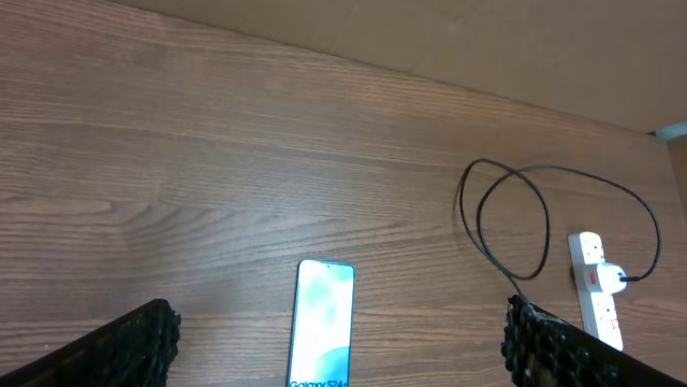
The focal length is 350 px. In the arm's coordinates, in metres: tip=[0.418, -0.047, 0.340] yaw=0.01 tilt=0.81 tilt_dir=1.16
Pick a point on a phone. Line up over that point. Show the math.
Phone: at (323, 311)
Going straight down, the gripper lands at: (224, 296)
Error right in the picture ≈ 0.119 m
Error up in the picture ≈ -0.017 m
Picture right, in the arm's axes = (cos(yaw), sin(yaw)) = (cos(0.01), sin(0.01)) = (1.000, 0.010)
Picture up, in the arm's axes = (-sin(yaw), cos(yaw)) = (-0.010, 1.000)
Move = error right × picture right + error up × picture up = 0.119 × (1.000, 0.010) + (-0.017) × (-0.010, 1.000) = (0.119, -0.016) m
Target = tip + move = (0.418, -0.047) + (0.119, -0.016) = (0.537, -0.063) m
Distance to move = √(0.119² + (-0.016)²) = 0.120 m
Lined up to begin with (within 0.02 m)? 0.120 ≥ 0.02, so no
